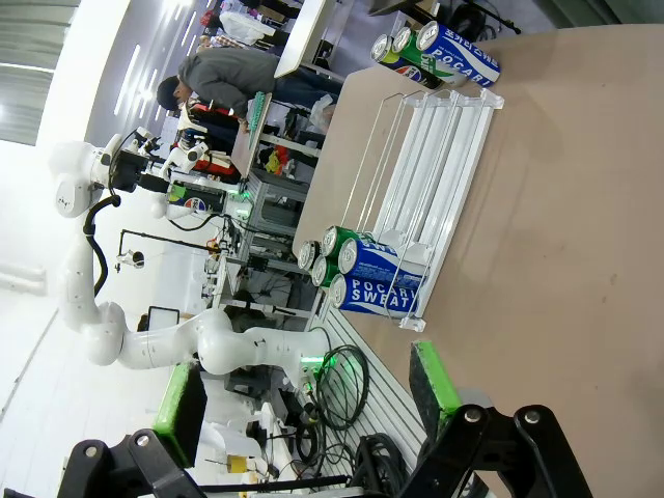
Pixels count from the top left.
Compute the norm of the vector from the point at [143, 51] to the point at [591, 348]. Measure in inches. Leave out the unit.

228.0

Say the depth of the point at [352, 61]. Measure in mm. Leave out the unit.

3683

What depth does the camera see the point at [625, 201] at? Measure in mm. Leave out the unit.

307

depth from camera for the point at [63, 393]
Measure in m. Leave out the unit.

2.406

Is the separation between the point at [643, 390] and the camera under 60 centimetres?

yes

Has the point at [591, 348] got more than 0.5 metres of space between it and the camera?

no

